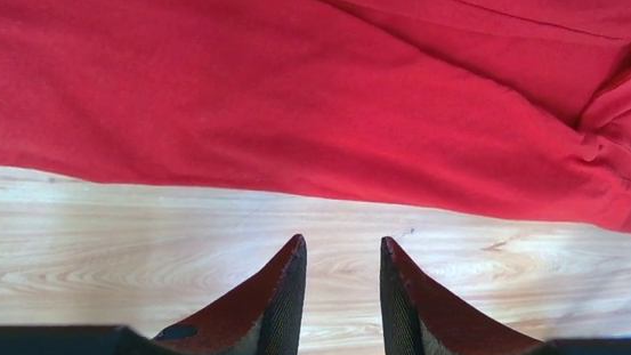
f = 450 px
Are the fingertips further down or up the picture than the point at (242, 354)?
up
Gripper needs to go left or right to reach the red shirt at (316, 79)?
left
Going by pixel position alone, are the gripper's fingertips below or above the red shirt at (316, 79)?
below
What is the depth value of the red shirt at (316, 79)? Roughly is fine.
23 cm
